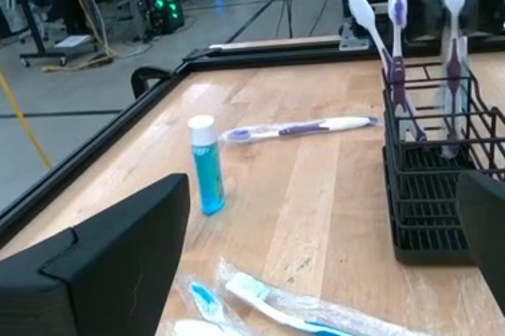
Trading the positions of the white cap at <201, 122> and the purple-bristled toothbrush at <398, 0>, which of them, the purple-bristled toothbrush at <398, 0> or the white cap at <201, 122>, moves to the right? Return JSON.
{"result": "the white cap"}
In the camera image, the white cap at <201, 122> is absent from which side of the purple-bristled toothbrush at <398, 0>: left or right? Return JSON.
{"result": "right"}
Reading the photo row by row from the top, which of the white cap at <201, 122> or the purple-bristled toothbrush at <398, 0> would you reach first? Return JSON.
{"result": "the purple-bristled toothbrush"}
